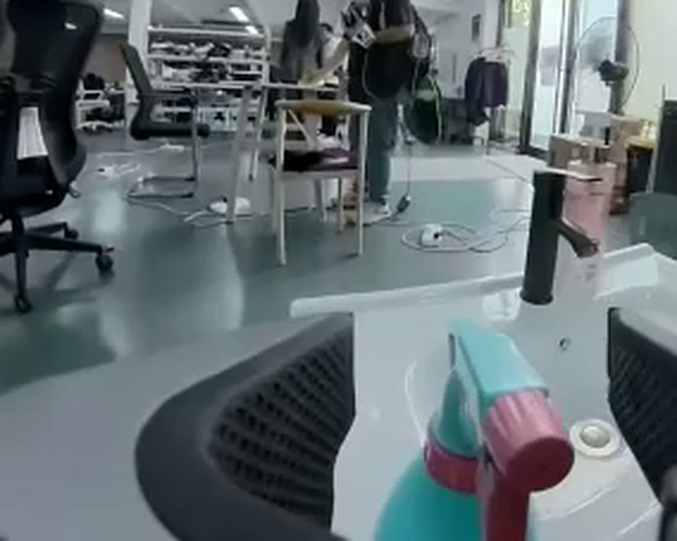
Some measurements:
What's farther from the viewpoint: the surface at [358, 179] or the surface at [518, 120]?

The surface at [518, 120].

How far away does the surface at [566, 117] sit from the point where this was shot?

11.7 ft.

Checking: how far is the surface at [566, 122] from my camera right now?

11.8 ft.

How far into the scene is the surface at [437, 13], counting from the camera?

17.5 ft.

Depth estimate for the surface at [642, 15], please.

6.6 ft.

